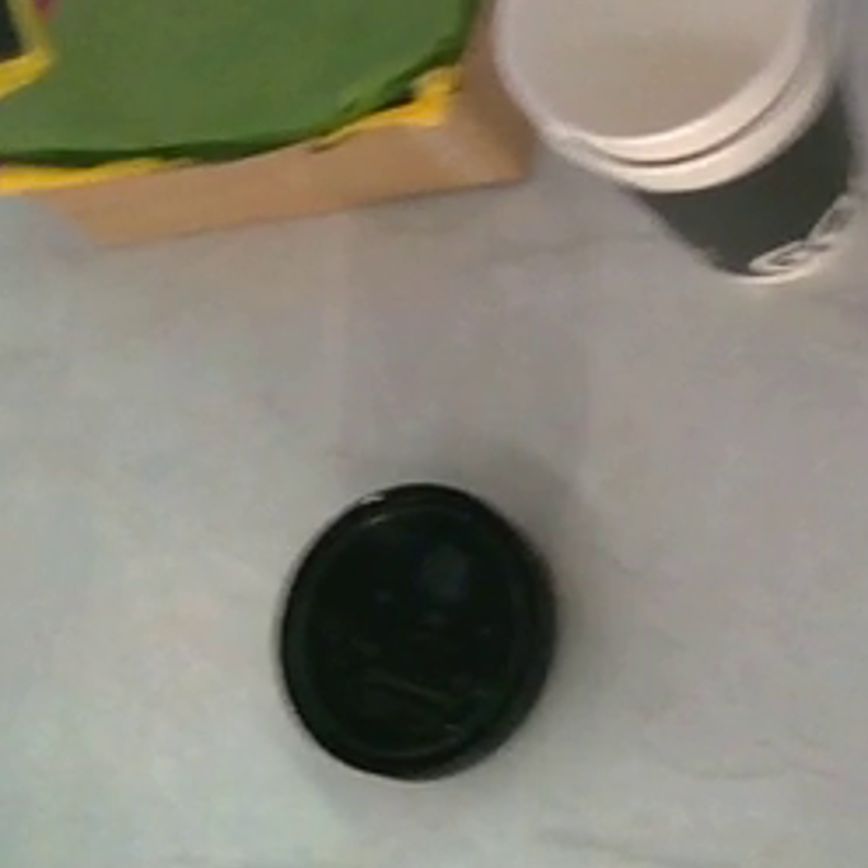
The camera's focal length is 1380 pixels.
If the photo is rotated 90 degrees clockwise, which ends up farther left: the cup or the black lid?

the black lid

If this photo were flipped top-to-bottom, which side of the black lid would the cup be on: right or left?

right

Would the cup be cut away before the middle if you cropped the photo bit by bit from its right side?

yes

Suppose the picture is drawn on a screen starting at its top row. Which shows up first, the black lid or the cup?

the cup

